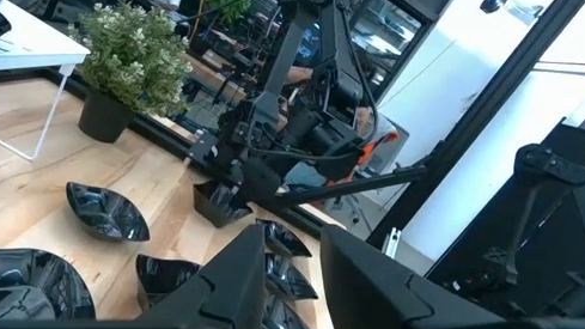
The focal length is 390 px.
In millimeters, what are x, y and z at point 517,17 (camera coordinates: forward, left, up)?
(3675, -2005, 1316)

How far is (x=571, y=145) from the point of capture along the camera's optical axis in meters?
2.55

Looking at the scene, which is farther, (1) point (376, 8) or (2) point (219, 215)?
(1) point (376, 8)

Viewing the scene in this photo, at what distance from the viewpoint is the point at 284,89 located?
2.199 feet

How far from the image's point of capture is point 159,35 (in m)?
0.56

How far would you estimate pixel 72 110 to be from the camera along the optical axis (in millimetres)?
640

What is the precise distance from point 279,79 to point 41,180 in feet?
1.29

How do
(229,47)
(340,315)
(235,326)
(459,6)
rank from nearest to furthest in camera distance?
1. (235,326)
2. (340,315)
3. (229,47)
4. (459,6)

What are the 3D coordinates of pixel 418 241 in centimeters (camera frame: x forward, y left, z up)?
(376.8, -118.5, -73.1)

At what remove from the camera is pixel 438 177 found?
2.522 ft

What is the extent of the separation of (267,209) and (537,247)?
2.07m

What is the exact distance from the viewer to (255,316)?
0.08 m

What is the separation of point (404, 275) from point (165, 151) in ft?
2.31

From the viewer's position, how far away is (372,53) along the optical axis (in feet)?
12.94

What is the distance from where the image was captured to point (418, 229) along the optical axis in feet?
12.36

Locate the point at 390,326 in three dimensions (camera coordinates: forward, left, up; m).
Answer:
(0.064, -0.016, -0.027)

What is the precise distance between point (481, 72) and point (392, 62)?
0.79 metres

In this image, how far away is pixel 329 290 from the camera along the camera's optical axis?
9.7 cm

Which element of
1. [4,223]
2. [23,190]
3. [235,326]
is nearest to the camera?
[235,326]

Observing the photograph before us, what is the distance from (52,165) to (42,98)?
0.705 ft

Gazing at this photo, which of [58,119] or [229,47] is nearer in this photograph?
[58,119]

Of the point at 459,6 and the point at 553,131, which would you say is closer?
the point at 553,131

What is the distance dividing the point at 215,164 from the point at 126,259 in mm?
368
